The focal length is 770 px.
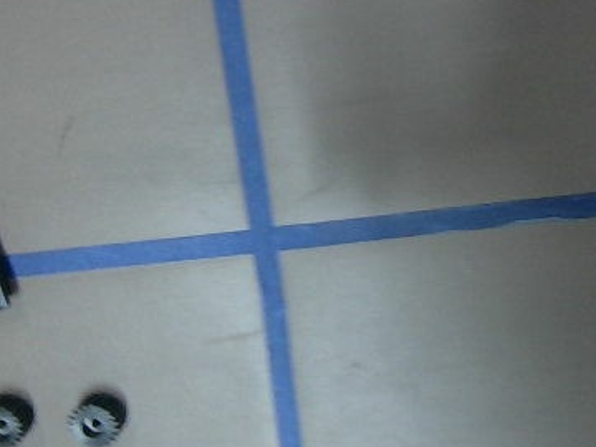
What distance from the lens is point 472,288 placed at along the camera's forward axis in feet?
1.06

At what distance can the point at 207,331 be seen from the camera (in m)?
0.34

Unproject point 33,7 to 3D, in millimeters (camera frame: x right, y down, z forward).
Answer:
(-103, -84, 314)

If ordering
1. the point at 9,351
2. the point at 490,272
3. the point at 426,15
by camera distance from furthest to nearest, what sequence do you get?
1. the point at 9,351
2. the point at 490,272
3. the point at 426,15

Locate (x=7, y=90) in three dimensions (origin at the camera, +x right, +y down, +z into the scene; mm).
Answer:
(-116, -54, 323)

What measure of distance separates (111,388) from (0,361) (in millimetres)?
50

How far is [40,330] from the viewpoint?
0.35 m

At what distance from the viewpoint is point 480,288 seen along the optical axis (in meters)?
0.32

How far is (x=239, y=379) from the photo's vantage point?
345 millimetres

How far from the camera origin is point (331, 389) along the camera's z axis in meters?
0.34

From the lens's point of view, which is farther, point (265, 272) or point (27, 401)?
point (27, 401)

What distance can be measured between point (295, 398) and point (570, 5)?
0.20m

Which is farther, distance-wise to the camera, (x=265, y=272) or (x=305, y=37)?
(x=265, y=272)

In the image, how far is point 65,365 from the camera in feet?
1.16

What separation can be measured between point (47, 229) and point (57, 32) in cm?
8.1

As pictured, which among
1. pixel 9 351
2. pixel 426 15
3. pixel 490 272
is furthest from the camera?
pixel 9 351

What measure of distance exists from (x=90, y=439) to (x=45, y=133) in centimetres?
13.6

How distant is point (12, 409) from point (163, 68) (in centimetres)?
16.3

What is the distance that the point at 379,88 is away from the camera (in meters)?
0.31

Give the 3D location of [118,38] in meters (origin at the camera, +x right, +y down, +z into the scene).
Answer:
(-0.070, -0.073, 0.313)

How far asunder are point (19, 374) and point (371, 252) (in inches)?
6.63

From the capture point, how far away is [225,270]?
13.13 inches

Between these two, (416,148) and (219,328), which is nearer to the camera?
(416,148)
